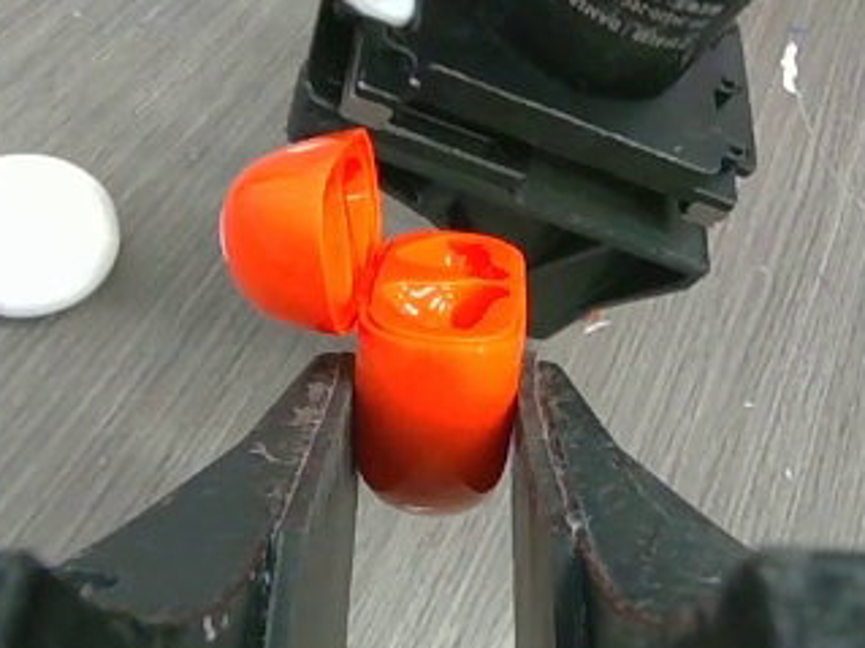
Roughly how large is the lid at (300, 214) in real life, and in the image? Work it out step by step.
True size ≈ 2.3 cm
Edges: (300, 142), (300, 326)
Size in pixels = 326 - 142 = 184 px
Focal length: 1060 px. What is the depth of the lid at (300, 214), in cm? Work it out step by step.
Distance from the camera = focal length × true size / size in pixels = 1060 × 2.3 / 184 = 13.2 cm
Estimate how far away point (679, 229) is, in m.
0.24
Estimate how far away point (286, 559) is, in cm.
8.0
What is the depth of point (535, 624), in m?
0.10
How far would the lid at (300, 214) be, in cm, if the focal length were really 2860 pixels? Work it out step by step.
Distance from the camera = focal length × true size / size in pixels = 2860 × 2.3 / 184 = 35.7 cm
